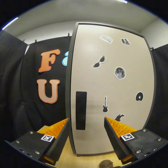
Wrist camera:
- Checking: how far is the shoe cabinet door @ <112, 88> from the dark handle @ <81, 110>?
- 11.9 cm.
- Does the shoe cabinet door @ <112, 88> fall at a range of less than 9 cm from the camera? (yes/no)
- No.
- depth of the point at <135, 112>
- 21.4 cm.
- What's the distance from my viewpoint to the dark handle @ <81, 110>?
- 21.7 cm.
